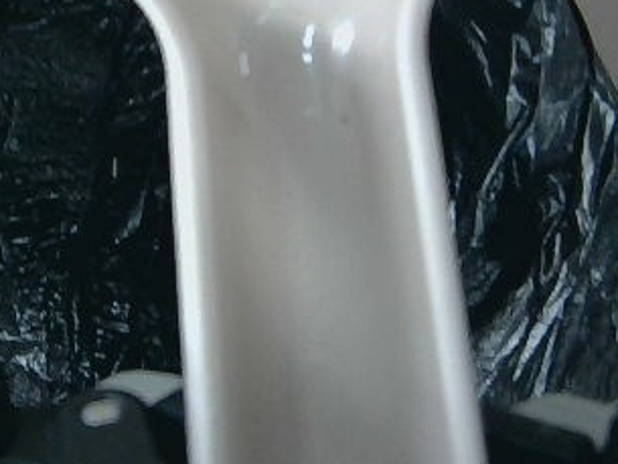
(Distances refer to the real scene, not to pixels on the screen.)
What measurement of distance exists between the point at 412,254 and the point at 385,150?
1.4cm

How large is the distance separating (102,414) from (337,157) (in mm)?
46

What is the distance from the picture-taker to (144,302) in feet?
0.822

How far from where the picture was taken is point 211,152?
0.121 m

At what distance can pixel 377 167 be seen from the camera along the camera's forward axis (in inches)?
4.98

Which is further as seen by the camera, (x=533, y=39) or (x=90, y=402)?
(x=533, y=39)

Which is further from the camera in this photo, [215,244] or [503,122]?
[503,122]

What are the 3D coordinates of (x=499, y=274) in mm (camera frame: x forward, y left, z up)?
(264, -51, -11)

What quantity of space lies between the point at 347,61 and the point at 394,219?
2.3cm

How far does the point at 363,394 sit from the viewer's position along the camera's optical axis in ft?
0.406

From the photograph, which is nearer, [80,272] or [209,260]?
[209,260]

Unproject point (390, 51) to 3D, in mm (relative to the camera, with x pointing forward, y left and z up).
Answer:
(125, -11, 24)

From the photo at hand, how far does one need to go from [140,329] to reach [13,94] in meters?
0.070

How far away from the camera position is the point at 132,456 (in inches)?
3.98

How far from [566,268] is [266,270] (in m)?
0.157

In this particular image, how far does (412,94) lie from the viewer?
123 millimetres

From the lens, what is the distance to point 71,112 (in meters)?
0.245

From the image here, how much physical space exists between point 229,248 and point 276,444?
0.025 m

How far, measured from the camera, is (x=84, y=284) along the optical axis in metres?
0.250

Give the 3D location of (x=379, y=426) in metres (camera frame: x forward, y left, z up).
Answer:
(0.122, -0.009, -0.024)

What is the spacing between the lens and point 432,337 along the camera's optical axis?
0.118 meters
